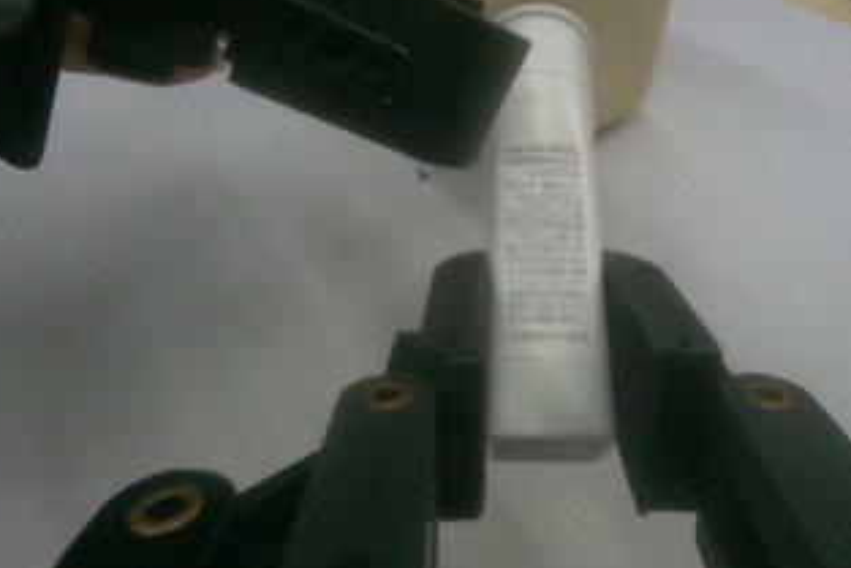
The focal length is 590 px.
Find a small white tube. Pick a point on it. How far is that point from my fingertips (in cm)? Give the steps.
Where the fingertips would meet: at (535, 295), depth ≈ 11.2 cm
Small white tube: at (550, 403), depth ≈ 7.4 cm
Forward = object depth - fingertip depth = 7.4 - 11.2 = -3.8 cm
Right of the fingertips ≈ -0.1 cm
Down from the fingertips ≈ 1.1 cm
Distance = √(forward² + right² + down²) = √((-3.8)² + (-0.1)² + 1.1²) = 4.0 cm
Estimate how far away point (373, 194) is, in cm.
23.1
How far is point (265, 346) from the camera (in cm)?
18.1
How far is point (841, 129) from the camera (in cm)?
26.4
